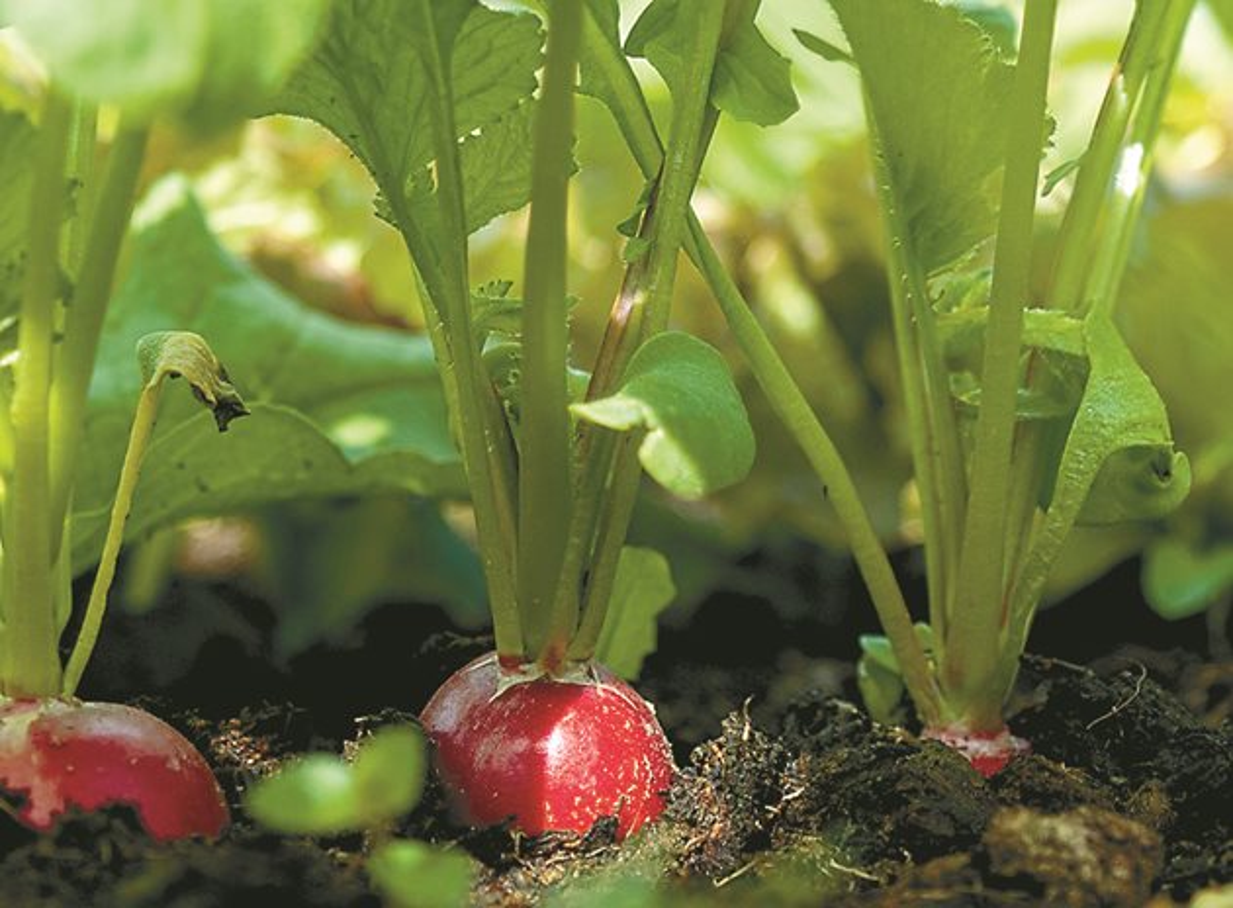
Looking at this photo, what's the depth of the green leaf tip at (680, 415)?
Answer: 25.6 cm.
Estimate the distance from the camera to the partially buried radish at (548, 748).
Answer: 28.6 cm from the camera.
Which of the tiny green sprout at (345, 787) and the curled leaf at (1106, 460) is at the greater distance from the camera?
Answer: The curled leaf is further.
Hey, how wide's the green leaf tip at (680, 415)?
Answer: Around 1.7 cm across.
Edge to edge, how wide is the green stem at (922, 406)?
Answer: I'd put it at 0.6 cm.
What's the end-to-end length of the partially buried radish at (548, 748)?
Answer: I'd guess 2.9 cm.
